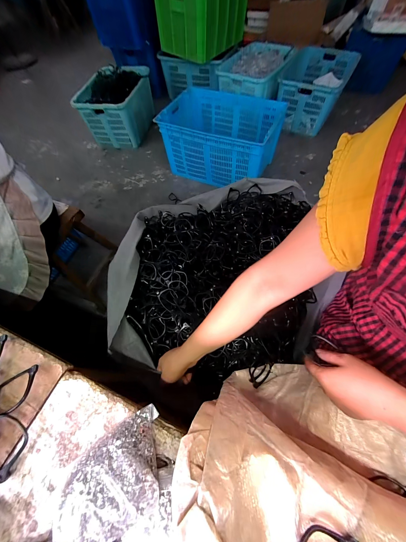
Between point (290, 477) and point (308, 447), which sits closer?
point (290, 477)

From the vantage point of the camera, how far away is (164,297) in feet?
1.820

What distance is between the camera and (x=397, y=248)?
0.170 m

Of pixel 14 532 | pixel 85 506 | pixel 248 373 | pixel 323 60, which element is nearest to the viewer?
pixel 85 506

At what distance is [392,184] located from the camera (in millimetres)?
156

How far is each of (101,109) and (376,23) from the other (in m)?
2.246

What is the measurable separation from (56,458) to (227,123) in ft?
6.541

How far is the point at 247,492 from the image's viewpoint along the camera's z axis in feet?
0.645

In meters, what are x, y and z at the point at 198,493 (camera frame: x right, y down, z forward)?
(-0.004, 0.203, 0.183)

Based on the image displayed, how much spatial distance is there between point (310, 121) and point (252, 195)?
1356 millimetres

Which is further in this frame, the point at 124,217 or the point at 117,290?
the point at 124,217

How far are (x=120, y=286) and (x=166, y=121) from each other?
4.311 ft

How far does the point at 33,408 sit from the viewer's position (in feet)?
0.849

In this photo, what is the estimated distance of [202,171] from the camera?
59.00 inches

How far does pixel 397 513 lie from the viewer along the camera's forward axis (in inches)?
7.85

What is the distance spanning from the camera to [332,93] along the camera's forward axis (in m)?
1.412

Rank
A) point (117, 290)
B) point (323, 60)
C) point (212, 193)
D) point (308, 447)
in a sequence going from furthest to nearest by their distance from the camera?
point (323, 60) → point (212, 193) → point (117, 290) → point (308, 447)

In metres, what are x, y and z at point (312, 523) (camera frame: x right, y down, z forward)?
(0.104, 0.239, 0.188)

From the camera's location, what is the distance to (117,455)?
205 mm

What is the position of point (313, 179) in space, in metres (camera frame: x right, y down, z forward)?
(0.801, -0.656, 1.449)

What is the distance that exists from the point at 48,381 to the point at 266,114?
1852 millimetres

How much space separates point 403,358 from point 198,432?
0.312 m

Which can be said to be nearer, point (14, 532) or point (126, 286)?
point (14, 532)
